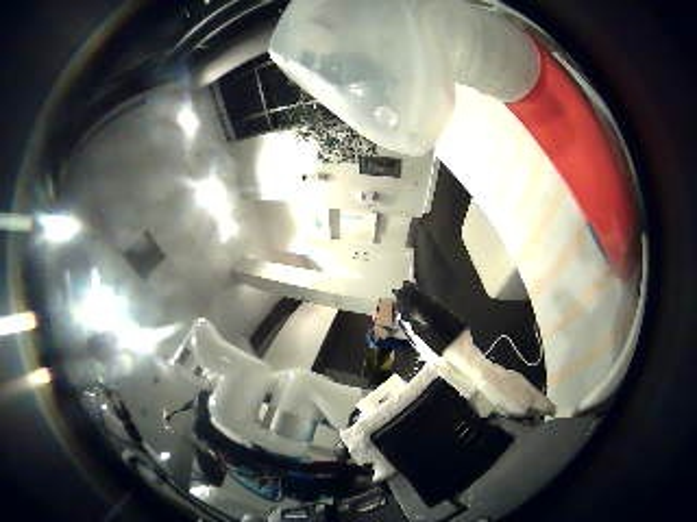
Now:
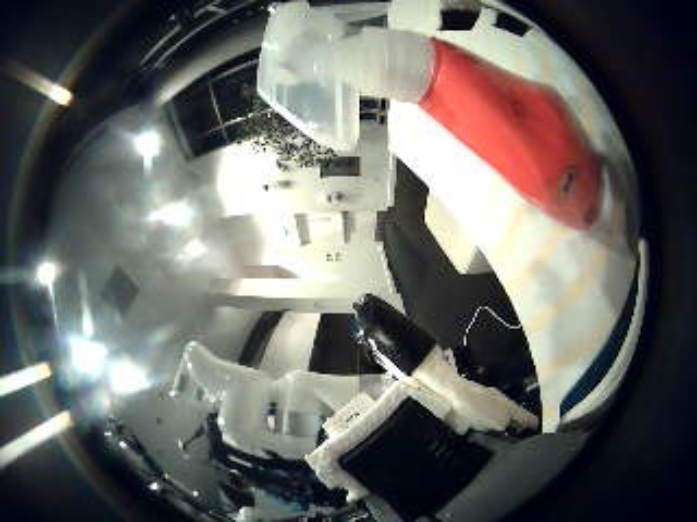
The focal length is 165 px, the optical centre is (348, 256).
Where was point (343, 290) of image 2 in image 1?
[365, 290]
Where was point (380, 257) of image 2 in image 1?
[407, 264]
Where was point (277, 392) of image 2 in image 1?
[275, 386]
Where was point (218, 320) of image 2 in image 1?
[237, 299]
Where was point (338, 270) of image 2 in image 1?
[364, 270]
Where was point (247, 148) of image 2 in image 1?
[289, 137]
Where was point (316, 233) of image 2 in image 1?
[347, 230]
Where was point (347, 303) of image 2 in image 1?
[367, 302]
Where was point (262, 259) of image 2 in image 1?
[290, 247]
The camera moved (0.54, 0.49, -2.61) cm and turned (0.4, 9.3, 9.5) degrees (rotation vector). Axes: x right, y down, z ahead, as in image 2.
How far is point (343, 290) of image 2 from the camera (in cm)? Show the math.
Same point in image 1: (365, 290)
Lens distortion: small
With the camera's turn undone = (365, 290) rotated by (-0.4, -9.3, -9.5) degrees = (344, 290)
Shift in x = 344 - 343 = 1 px, too small to triangulate
Depth by eye ≈ 283.6 cm
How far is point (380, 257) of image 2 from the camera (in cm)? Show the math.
Same point in image 1: (407, 264)
Lens distortion: small
With the camera's turn undone = (407, 264) rotated by (-0.4, -9.3, -9.5) degrees = (379, 258)
Shift in x = 379 - 380 = -1 px, too small to triangulate
Depth by eye ≈ 346.8 cm
